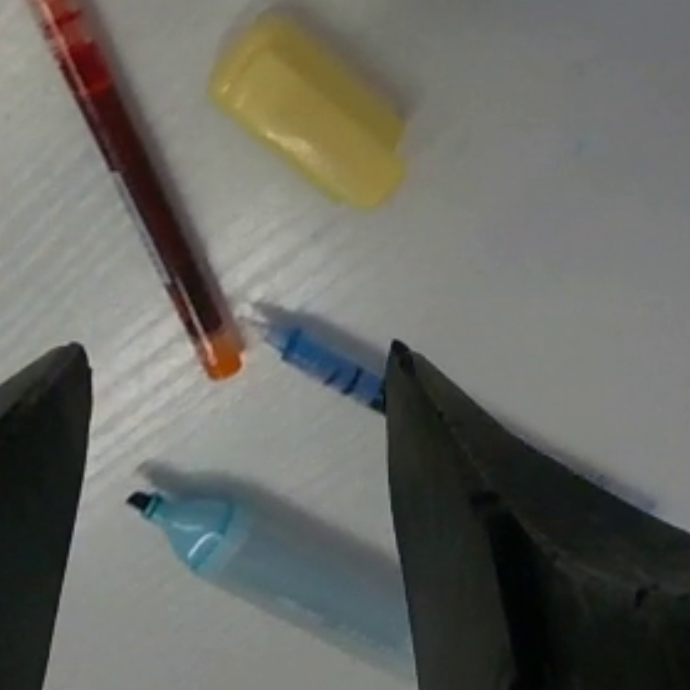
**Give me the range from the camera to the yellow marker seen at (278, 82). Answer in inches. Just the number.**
7.9

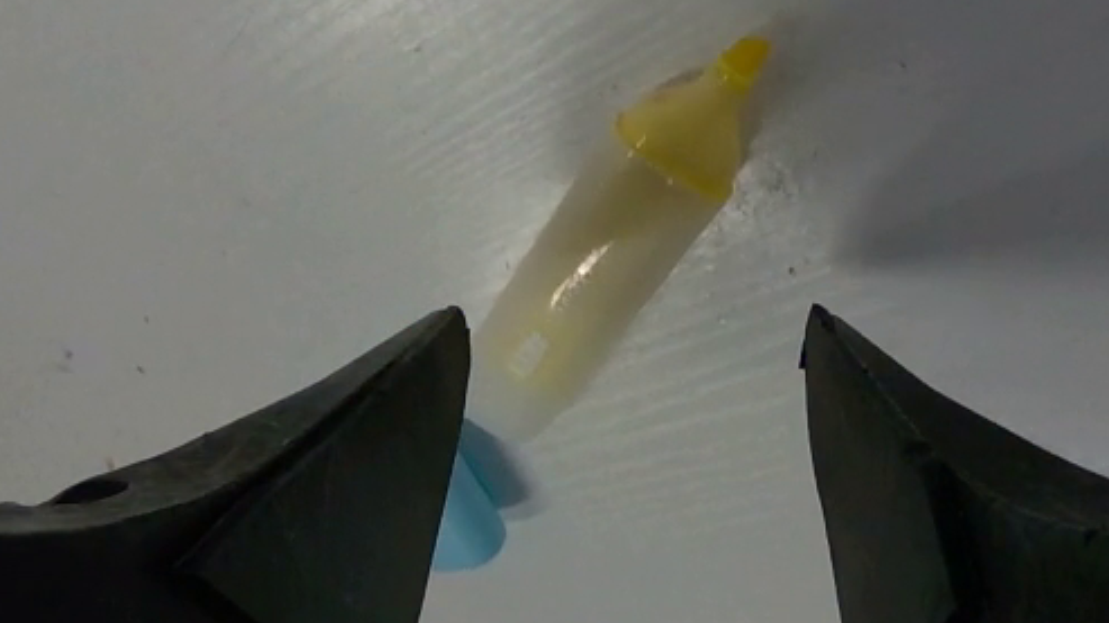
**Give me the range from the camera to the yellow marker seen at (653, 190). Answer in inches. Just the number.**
5.9

